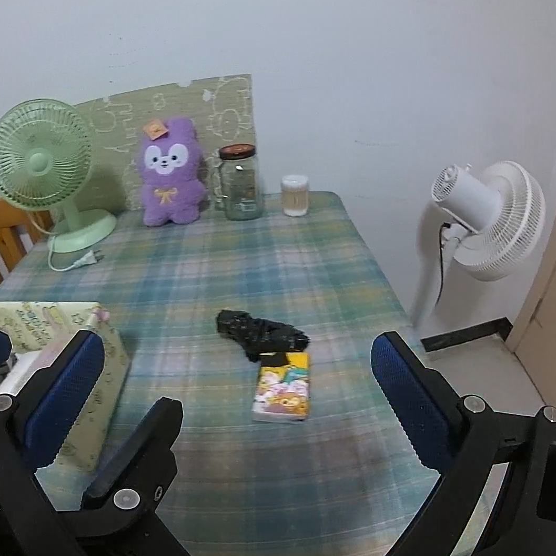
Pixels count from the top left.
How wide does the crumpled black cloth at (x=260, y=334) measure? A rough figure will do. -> The crumpled black cloth at (x=260, y=334): about 2 in.
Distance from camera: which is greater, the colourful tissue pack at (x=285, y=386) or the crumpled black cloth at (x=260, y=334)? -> The crumpled black cloth is more distant.
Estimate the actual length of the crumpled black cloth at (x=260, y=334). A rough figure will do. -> About 4 in, I think.
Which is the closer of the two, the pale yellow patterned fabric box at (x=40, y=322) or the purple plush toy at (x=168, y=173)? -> The pale yellow patterned fabric box is closest.
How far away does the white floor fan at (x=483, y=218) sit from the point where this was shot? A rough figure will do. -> The depth is 22 in.
